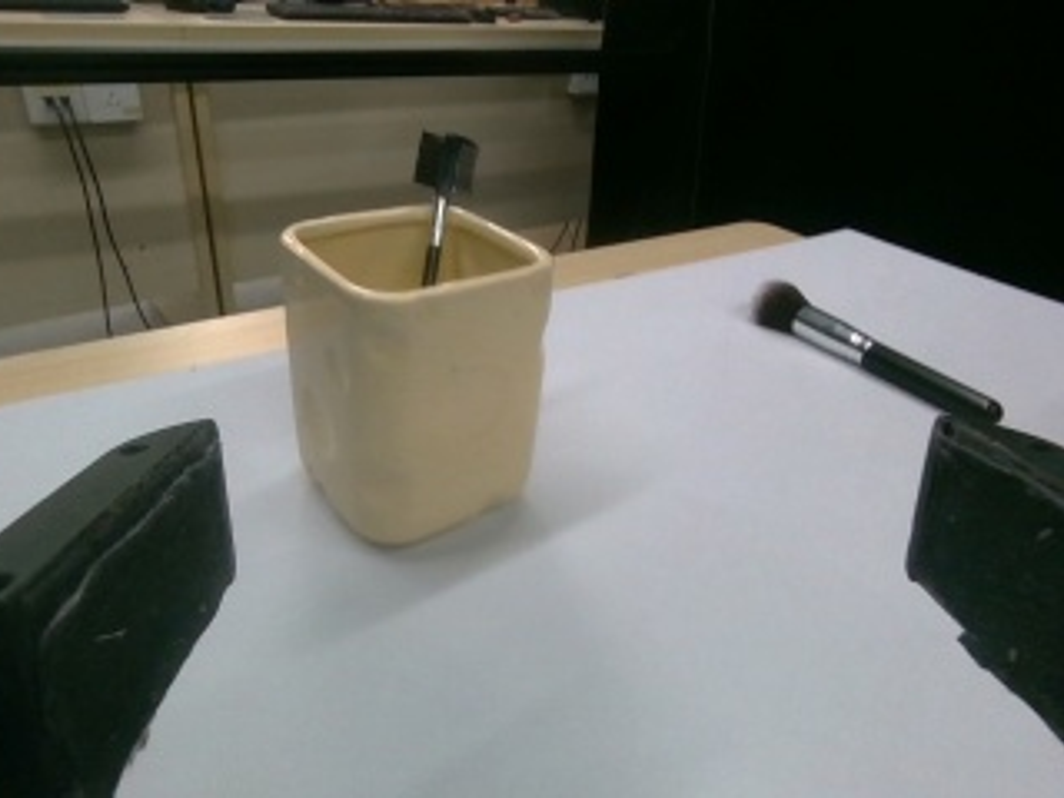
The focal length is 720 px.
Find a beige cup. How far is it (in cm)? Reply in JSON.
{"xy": [413, 357], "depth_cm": 23.3}
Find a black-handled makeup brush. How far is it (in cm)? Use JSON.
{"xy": [786, 314], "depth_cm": 47.0}
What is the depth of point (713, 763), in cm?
21.4
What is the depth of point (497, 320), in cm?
24.6
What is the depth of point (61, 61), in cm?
84.0
